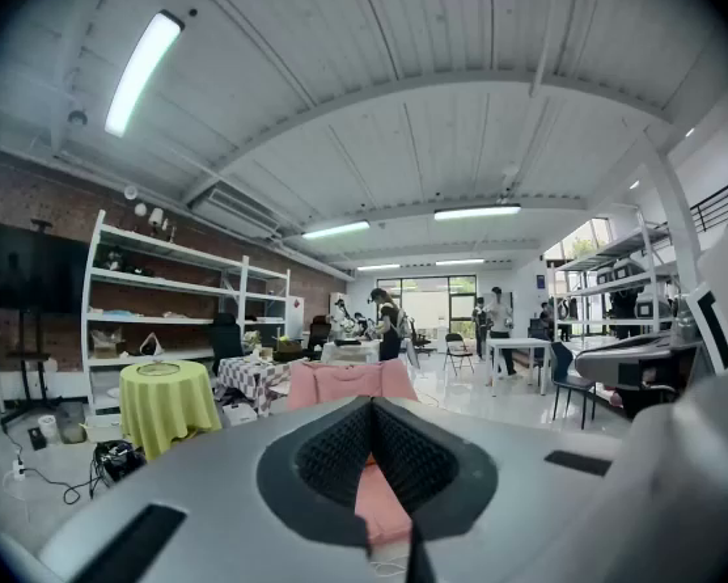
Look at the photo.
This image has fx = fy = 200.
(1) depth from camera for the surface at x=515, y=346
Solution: 7.2ft.
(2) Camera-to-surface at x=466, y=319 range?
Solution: 16.0ft.
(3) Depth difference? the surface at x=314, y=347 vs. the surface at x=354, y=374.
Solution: 9.0ft.
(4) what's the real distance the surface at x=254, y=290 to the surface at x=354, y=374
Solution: 10.6ft.
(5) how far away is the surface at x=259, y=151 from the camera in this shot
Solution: 5.1ft.
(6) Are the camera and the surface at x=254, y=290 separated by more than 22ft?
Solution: No.
